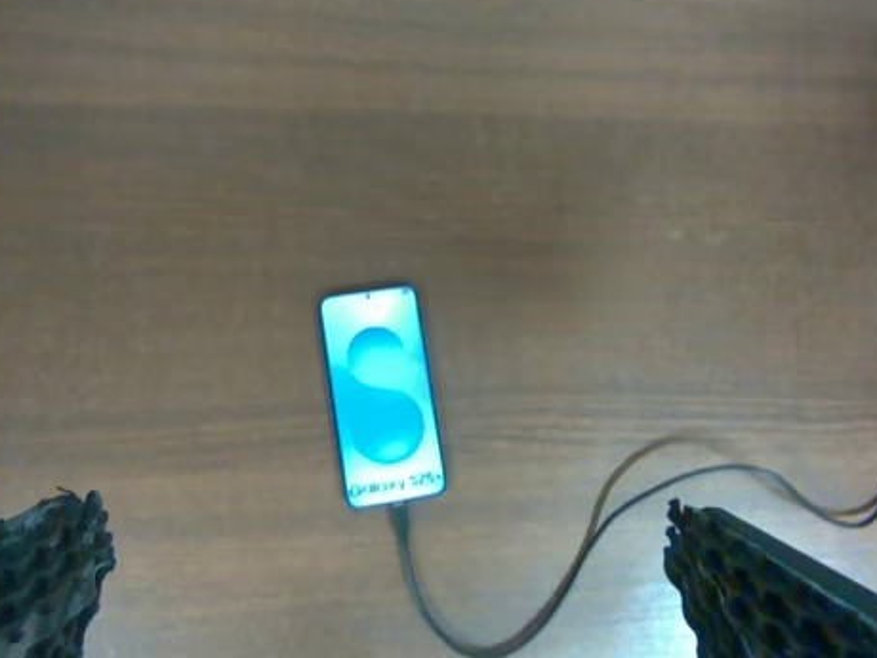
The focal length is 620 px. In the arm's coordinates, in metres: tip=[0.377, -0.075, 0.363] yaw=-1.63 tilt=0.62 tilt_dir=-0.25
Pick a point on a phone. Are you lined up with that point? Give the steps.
Phone: pixel (382, 390)
Where the gripper would land if it went straight down: (332, 434)
Gap right in the picture ≈ 0.036 m
Gap up in the picture ≈ 0.033 m
Picture right, in the arm's axes = (cos(yaw), sin(yaw)) = (cos(-1.63), sin(-1.63)) = (-0.059, -0.998)
Picture up, in the arm's axes = (-sin(yaw), cos(yaw)) = (0.998, -0.059)
Move = gap right × picture right + gap up × picture up = 0.036 × (-0.059, -0.998) + 0.033 × (0.998, -0.059) = (0.031, -0.038) m
Target = tip + move = (0.377, -0.075) + (0.031, -0.038) = (0.408, -0.113) m
Distance to move = √(0.031² + (-0.038)²) = 0.049 m
Lined up (within 0.02 m)? 0.049 ≥ 0.02, so no
